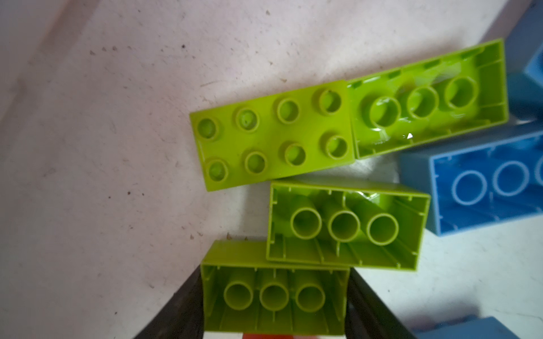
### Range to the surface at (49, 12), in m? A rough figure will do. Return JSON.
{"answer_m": 0.09}

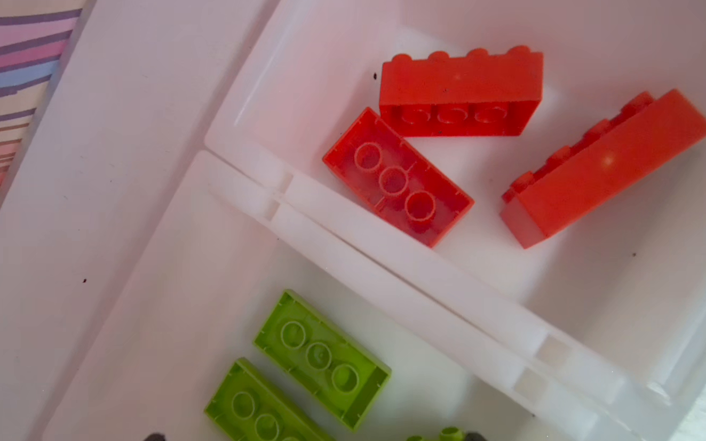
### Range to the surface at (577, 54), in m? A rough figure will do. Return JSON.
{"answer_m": 0.16}

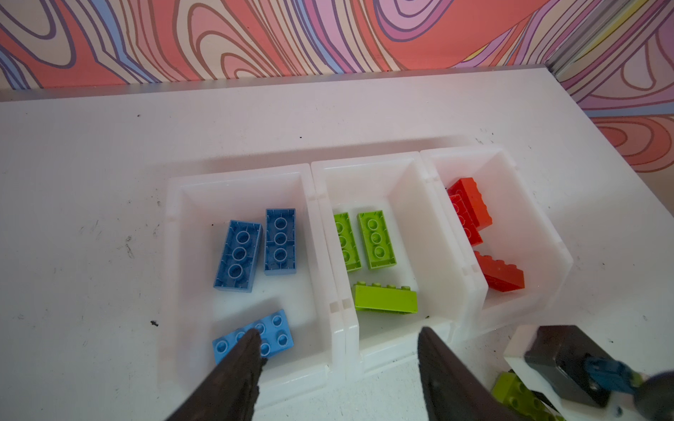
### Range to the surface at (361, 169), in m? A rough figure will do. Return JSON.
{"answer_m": 0.24}

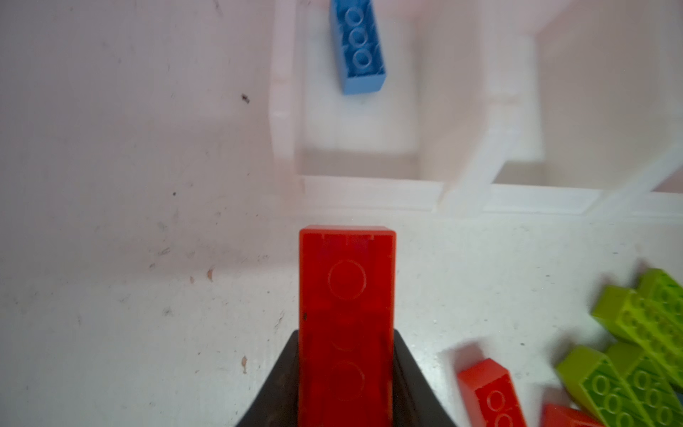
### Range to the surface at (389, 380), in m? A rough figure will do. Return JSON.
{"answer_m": 0.08}

